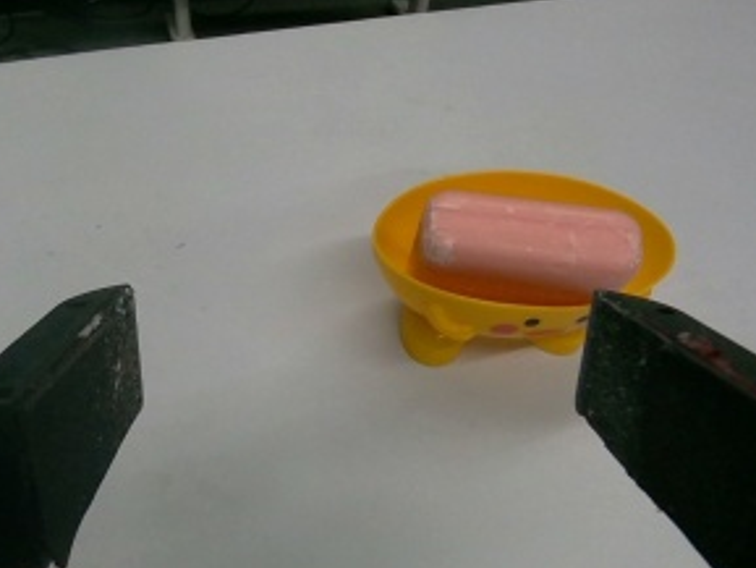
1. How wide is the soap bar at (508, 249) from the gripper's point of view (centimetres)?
I'd put it at 3.7 centimetres.
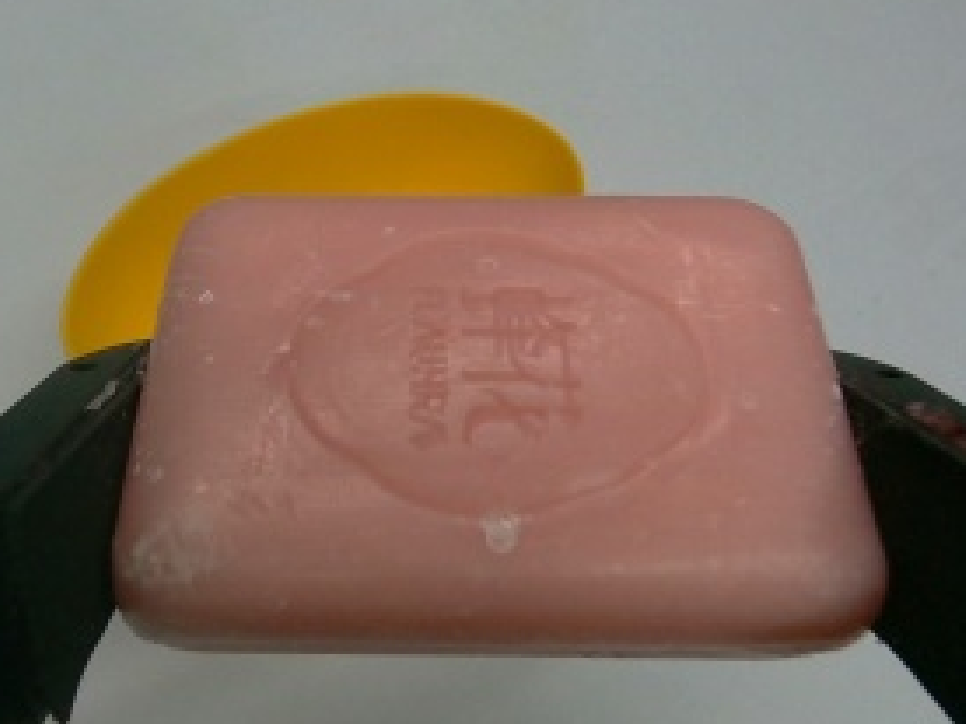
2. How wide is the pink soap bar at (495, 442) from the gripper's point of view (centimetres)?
I'd put it at 4.9 centimetres.
